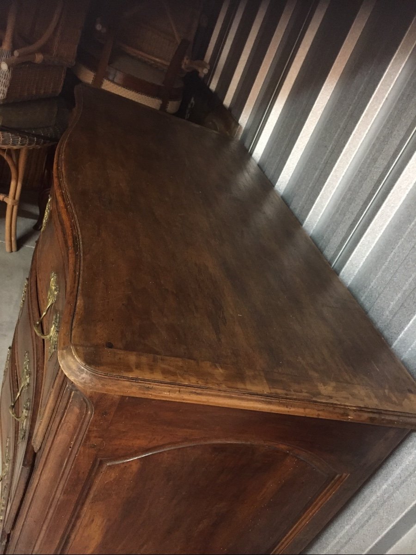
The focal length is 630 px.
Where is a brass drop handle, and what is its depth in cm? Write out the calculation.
Position in the image: (20, 389)
Edges: (17, 420), (27, 350)
Size in the image = √((27 - 17)² + (420 - 350)²) = 71 px
Real size ≈ 12.0 cm
Distance from the camera = focal length · real size / size in the image = 630 · 12.0 / 71 = 106.5 cm
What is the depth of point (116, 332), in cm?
81.4
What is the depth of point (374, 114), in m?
1.181
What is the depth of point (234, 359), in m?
0.849
